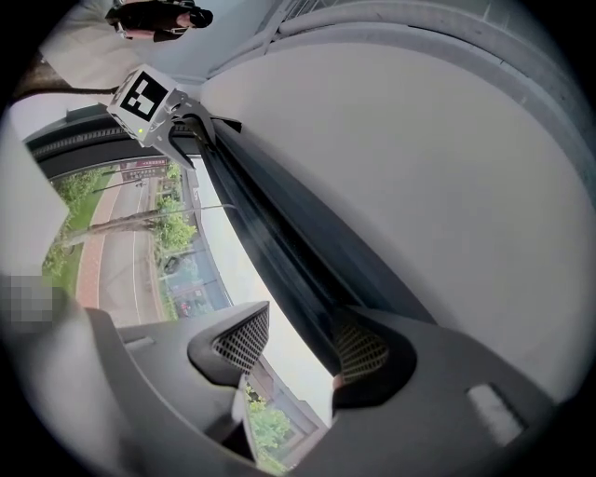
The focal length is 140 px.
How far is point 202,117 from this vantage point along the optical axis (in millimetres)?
169

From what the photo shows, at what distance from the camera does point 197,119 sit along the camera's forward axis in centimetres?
16.9

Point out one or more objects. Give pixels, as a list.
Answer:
- bar (271,243)
